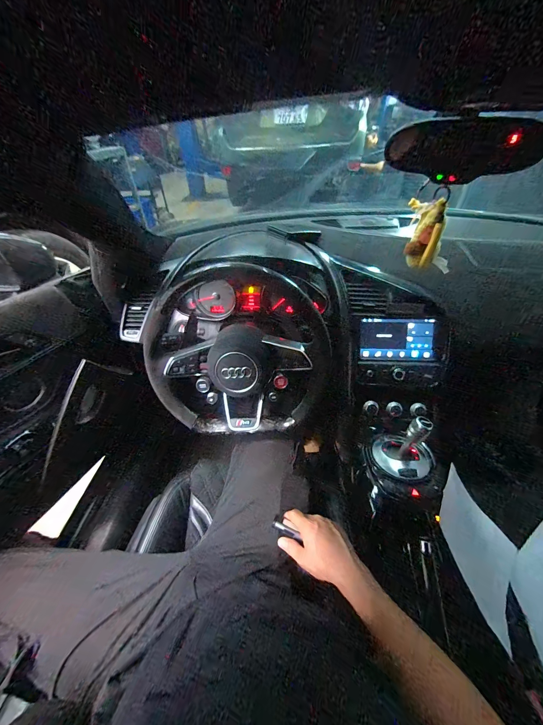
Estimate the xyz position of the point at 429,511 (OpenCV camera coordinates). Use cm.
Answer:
(30.7, 29.0, 54.1)

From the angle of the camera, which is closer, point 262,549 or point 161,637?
point 161,637

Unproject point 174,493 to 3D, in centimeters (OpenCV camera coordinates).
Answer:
(-24.7, 33.1, 70.5)

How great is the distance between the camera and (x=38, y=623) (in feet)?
1.509

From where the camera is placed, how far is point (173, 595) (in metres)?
0.477

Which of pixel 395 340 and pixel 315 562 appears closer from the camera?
pixel 315 562

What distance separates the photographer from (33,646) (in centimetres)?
44.1

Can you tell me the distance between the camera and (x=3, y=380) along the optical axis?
584 mm

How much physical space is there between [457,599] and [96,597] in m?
0.598

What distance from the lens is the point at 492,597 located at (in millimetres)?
492

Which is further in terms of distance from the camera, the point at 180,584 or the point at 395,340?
the point at 395,340

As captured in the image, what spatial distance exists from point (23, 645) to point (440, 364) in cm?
94.8

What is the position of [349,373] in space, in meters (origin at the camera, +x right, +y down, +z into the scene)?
(0.198, 0.028, 0.707)

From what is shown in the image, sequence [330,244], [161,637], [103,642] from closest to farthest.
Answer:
[161,637] < [103,642] < [330,244]

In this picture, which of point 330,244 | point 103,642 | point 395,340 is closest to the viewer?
point 103,642

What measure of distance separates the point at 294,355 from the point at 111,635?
1.820 feet

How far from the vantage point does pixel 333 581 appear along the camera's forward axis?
16.23 inches

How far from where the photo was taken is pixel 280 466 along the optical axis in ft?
1.953

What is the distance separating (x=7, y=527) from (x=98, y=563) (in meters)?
0.268

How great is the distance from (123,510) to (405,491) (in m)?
0.707

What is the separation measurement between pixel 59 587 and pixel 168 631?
0.817 ft

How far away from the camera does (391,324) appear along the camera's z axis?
2.278ft

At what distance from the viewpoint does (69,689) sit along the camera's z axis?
414mm
